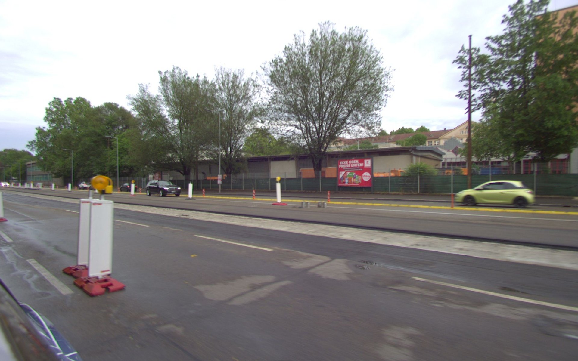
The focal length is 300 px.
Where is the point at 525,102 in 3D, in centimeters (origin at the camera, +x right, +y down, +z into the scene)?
(1653, -514, 2059)

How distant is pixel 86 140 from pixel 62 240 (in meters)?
81.3

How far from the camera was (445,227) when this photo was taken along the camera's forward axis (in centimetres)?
887

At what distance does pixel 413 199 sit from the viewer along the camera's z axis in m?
23.4

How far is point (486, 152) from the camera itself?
55.1 meters

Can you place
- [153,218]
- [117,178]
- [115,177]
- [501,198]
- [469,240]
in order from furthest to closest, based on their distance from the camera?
[115,177]
[117,178]
[501,198]
[153,218]
[469,240]

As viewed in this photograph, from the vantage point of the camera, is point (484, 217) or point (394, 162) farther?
point (394, 162)

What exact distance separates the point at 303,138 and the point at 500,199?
18.9 metres

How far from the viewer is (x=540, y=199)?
1509cm

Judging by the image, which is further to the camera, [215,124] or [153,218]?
[215,124]

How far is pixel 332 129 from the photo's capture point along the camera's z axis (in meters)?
31.8

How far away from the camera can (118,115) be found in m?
74.1

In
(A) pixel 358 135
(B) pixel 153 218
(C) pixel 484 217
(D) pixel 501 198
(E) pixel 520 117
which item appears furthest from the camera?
(A) pixel 358 135

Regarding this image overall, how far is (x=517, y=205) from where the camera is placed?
15.6m

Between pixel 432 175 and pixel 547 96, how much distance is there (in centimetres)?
913

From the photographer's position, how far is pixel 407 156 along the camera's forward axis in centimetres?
3647

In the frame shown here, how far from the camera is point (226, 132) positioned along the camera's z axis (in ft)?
140

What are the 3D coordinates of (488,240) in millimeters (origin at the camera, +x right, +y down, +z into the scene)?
(4900, 1420, 7221)

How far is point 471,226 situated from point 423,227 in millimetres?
1355

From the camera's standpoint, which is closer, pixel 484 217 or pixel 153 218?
pixel 484 217

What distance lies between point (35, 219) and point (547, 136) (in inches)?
1196

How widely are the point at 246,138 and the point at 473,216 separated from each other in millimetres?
31154

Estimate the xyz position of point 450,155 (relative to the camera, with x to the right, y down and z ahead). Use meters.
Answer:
(40.60, -5.68, 73.42)
